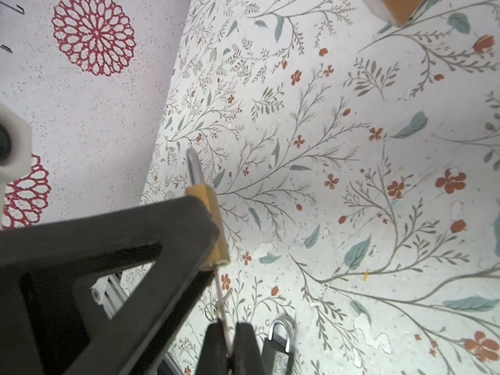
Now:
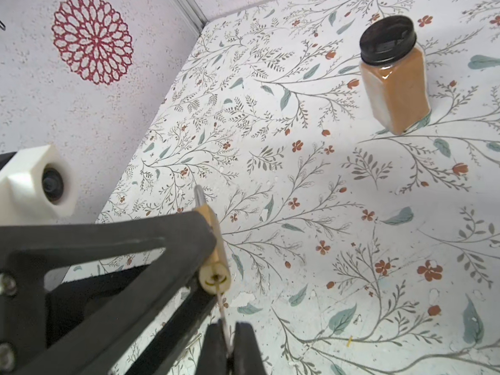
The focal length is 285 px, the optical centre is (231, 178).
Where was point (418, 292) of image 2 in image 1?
[438, 209]
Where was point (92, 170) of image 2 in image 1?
[127, 158]
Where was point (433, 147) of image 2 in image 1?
[447, 27]
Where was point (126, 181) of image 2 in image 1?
[156, 160]
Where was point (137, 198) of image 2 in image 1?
[166, 174]
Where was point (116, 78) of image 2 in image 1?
[125, 64]
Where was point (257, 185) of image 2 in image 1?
[263, 132]
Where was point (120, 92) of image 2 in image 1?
[132, 77]
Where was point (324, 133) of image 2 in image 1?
[322, 52]
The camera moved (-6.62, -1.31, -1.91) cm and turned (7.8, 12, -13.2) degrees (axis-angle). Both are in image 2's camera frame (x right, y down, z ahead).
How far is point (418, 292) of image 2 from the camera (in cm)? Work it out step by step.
Same point in image 1: (438, 209)
Lens distortion: small, but non-square pixels can throw off triangulation
Estimated depth ≈ 23.7 cm
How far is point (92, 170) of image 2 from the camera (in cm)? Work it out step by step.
Same point in image 1: (127, 158)
Lens distortion: small
Without the rotation = (127, 158) rotated by (-7.8, -12, 13.2) degrees = (58, 164)
Disparity in x = 58 − 92 = -34 px
Pixels from centre = 58 − 231 = -173 px
Depth = (focal length × move right − pixels from centre × move ahead) ÷ disparity = (285 × (-6.62) − (-173) × (-1.91)) ÷ (-34) = (-1886.7 − 330.43) ÷ (-34) = -2217.13 ÷ (-34) = 65.2 cm
